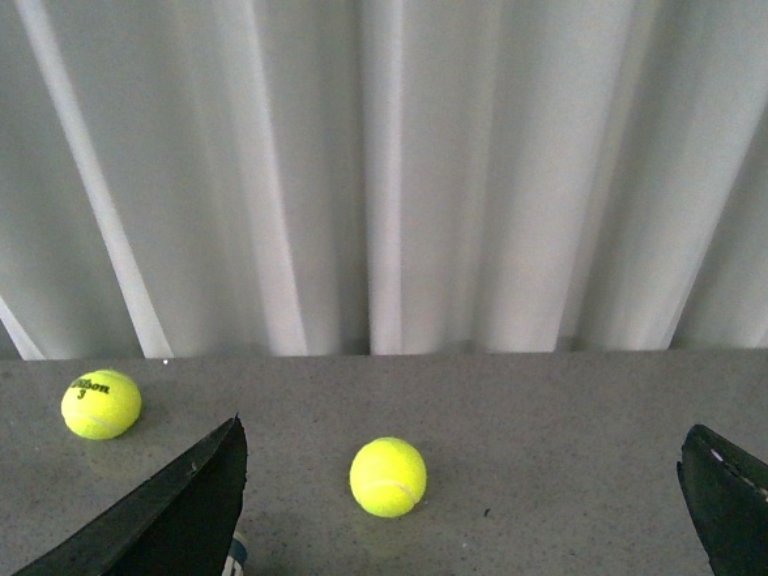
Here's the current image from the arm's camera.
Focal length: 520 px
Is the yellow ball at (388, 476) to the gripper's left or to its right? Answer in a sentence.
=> Relative to the gripper, the yellow ball at (388, 476) is on the left.
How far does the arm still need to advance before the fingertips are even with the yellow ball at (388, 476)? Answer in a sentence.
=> Looking down the gripper's axis, the fingertips are behind the yellow ball at (388, 476) by 0.227 metres.
